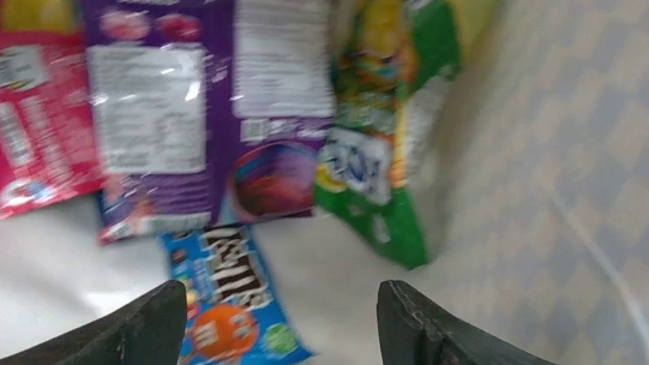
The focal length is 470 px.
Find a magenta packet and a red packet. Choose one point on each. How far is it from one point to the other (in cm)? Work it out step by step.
Magenta packet: at (206, 39), depth ≈ 23.4 cm
Red packet: at (17, 88), depth ≈ 23.4 cm
Offset in the image plane ≈ 9.8 cm
Depth offset = 23.4 - 23.4 = 0.0 cm
Total distance = sqrt(offset in the image plane^2 + depth offset^2) = sqrt(9.8^2 + 0.0^2) = 9.8 cm
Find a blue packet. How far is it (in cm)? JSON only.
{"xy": [239, 336], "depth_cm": 23.1}
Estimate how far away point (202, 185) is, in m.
0.257
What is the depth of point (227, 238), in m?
0.276
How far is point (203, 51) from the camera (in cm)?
23.5
